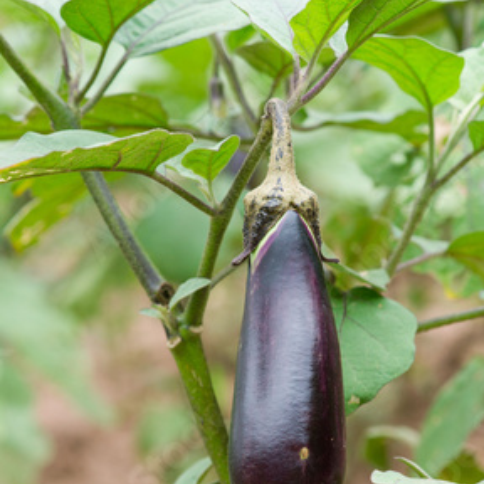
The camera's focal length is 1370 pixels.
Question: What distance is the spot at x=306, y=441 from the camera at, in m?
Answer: 0.589 metres

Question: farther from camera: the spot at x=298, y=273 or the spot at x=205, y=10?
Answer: The spot at x=205, y=10

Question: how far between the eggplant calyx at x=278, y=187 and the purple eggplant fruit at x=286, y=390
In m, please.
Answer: 0.097 metres

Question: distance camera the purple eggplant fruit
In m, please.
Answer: 0.590 metres

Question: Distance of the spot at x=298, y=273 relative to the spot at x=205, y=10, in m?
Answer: 0.231 metres

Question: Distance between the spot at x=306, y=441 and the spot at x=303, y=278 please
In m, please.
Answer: 0.074 metres

